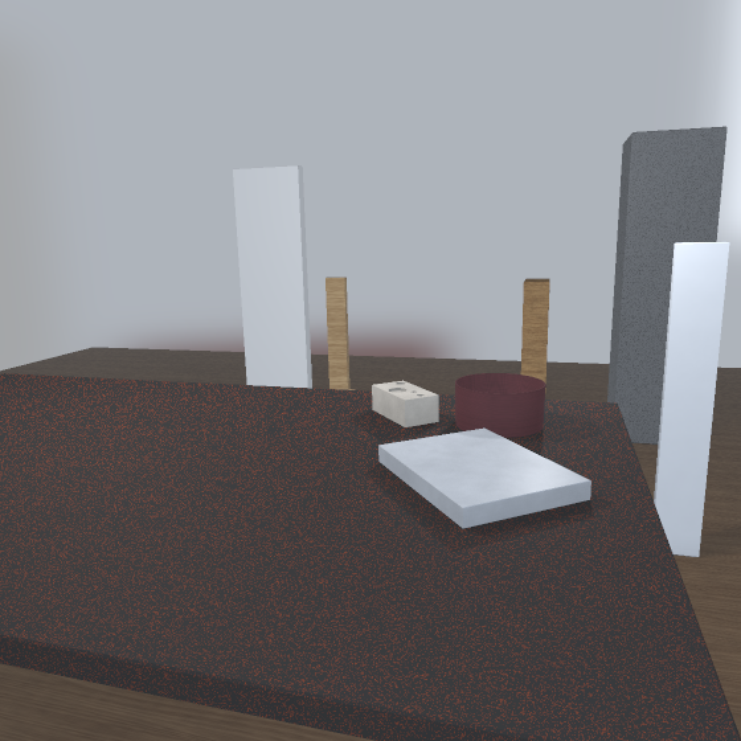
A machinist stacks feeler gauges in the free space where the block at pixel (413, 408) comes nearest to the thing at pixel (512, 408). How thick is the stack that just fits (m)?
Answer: 0.029 m
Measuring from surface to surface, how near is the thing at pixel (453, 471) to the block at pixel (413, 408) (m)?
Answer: 0.134 m
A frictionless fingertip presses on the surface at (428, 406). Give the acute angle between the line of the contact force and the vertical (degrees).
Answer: 90°
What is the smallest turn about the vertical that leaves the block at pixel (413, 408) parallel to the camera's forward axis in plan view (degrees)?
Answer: 26°
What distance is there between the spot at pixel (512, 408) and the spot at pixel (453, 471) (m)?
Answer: 0.246 m
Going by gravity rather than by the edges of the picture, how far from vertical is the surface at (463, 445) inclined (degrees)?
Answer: 90°
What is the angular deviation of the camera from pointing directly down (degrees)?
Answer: 78°
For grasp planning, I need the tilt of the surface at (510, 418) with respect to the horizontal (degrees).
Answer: 89°
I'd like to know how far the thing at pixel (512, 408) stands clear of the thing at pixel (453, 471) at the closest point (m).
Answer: 0.036 m
